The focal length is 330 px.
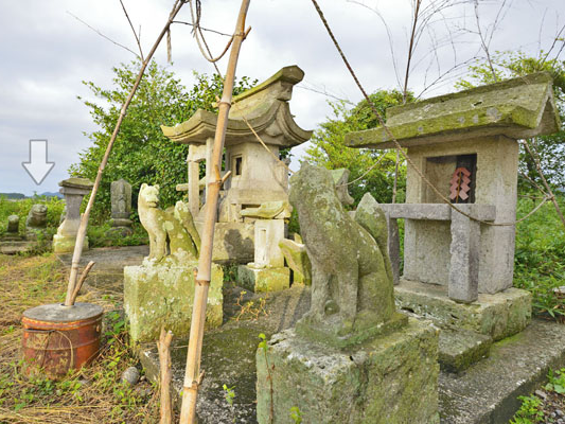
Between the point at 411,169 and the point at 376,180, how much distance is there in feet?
22.3

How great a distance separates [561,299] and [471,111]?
2.53 m

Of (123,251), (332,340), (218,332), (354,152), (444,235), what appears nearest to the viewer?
(332,340)

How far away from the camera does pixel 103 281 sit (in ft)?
15.8

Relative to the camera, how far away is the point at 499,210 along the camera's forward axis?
328cm

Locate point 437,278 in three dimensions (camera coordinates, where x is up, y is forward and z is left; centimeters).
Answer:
(-72, 371, -168)

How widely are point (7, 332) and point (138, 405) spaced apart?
210 centimetres

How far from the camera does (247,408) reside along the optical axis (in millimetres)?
1938

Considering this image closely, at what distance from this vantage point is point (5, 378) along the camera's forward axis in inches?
97.7

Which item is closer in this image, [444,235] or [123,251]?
[444,235]

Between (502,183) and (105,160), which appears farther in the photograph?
(502,183)

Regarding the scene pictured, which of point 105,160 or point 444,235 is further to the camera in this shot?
point 444,235

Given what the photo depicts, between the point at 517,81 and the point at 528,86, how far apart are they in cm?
11

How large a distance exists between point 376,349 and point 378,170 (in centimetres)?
999

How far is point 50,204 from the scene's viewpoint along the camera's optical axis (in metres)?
11.4

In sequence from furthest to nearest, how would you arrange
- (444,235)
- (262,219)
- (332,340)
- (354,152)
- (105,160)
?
(354,152) → (262,219) → (444,235) → (105,160) → (332,340)

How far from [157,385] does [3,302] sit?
309 centimetres

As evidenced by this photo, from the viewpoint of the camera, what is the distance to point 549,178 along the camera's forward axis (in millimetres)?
13311

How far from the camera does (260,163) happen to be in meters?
6.11

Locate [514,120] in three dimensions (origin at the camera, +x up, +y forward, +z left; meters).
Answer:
(0.70, 2.62, -1.76)

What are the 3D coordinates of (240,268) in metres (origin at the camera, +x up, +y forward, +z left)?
(-0.86, 5.04, 0.65)

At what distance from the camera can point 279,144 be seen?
6303 millimetres

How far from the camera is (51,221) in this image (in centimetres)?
1015
